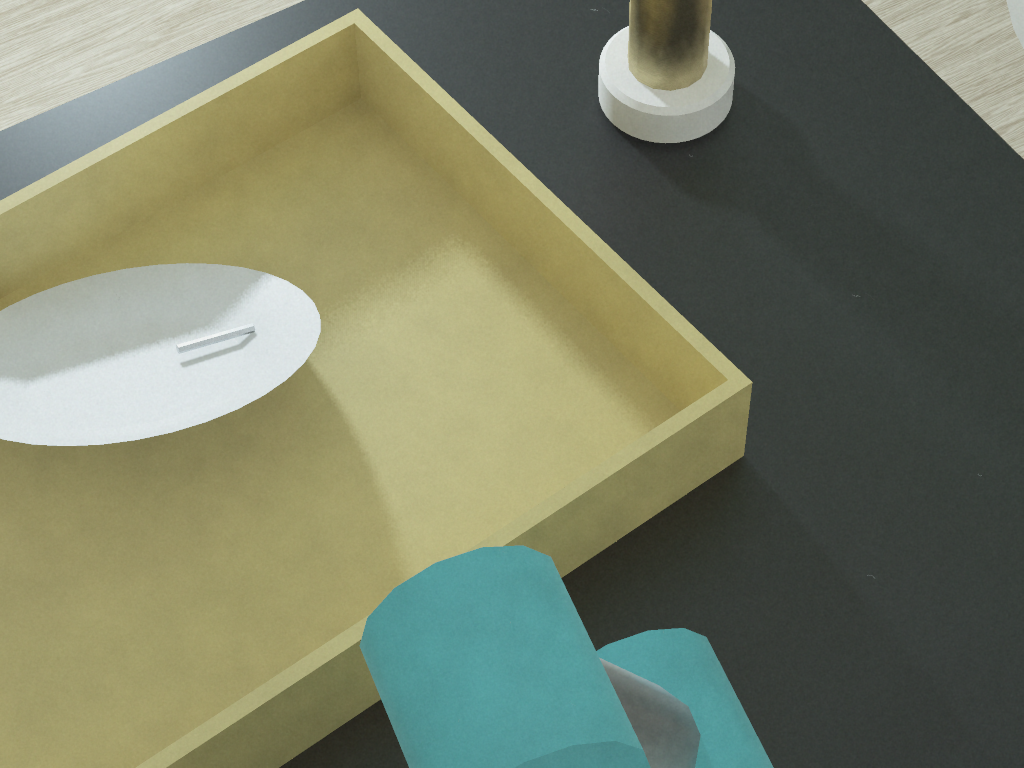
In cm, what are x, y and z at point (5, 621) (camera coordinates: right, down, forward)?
(-29.7, 13.9, 137.6)

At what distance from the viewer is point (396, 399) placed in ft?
4.822

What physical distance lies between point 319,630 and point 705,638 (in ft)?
0.906

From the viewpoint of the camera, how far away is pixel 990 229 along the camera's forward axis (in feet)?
5.090

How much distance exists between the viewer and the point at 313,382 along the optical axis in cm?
147.8

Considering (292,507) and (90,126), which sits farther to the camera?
(90,126)

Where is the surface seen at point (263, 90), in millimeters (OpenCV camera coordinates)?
(-164, -194, 1554)

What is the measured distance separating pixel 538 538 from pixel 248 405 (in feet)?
0.766

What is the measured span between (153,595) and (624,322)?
334 mm

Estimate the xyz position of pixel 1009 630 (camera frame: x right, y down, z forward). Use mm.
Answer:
(290, 143, 1368)

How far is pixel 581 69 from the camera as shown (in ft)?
5.394

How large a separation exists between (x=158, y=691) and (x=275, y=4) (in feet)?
4.850

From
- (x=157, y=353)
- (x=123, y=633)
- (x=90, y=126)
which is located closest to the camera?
(x=123, y=633)

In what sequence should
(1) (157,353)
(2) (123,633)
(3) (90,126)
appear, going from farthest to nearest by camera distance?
(3) (90,126) > (1) (157,353) > (2) (123,633)

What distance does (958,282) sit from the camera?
1525 mm

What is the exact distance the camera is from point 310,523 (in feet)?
4.641

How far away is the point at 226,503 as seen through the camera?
1424 mm

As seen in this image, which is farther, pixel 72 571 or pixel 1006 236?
pixel 1006 236

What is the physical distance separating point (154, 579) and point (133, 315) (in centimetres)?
19.9

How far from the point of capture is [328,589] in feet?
4.549

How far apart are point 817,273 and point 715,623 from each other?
0.906 ft

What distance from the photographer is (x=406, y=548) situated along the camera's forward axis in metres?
1.403
